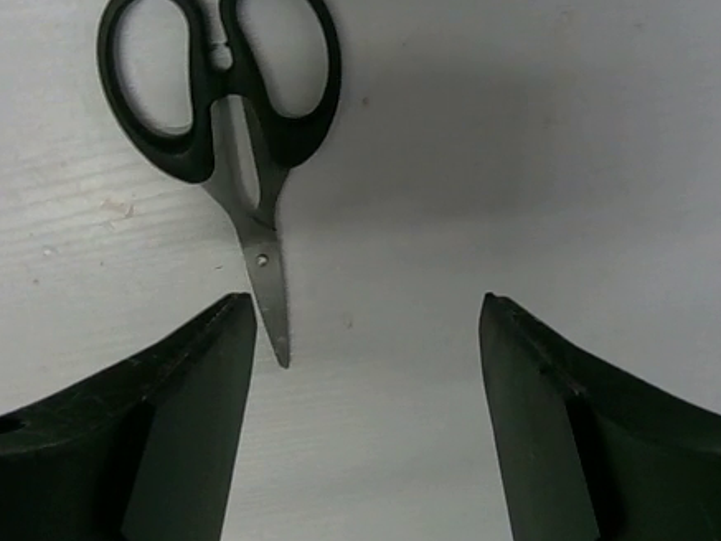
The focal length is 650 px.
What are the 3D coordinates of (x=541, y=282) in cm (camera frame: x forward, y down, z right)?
(20.2, 0.4, 5.6)

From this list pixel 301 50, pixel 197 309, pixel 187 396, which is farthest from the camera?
pixel 197 309

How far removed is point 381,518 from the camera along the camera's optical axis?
241 millimetres

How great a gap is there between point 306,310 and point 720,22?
14.2 cm

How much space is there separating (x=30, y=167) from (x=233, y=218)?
0.177ft

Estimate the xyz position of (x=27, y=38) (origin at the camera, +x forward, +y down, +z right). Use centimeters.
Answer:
(15.3, -5.6, -8.1)

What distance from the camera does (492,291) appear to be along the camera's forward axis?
0.201 meters

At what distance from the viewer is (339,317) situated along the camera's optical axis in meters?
0.200

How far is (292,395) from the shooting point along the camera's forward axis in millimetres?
211

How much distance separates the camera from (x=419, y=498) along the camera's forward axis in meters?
0.239

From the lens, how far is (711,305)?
21.4 cm

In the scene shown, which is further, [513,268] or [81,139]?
[513,268]

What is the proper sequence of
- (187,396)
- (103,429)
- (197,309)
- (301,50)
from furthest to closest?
1. (197,309)
2. (301,50)
3. (187,396)
4. (103,429)

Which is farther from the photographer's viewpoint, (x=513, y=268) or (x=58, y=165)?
(x=513, y=268)

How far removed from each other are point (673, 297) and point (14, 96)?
20.2 centimetres

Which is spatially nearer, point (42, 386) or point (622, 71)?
point (622, 71)

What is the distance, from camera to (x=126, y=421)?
7.9cm

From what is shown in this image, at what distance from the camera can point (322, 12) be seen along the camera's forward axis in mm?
156

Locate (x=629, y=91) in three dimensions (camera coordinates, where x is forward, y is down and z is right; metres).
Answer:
(0.176, -0.050, 0.075)

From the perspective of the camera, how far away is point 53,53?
0.155 meters

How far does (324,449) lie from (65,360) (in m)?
0.087

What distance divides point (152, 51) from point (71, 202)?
47 millimetres

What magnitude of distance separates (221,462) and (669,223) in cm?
15.0
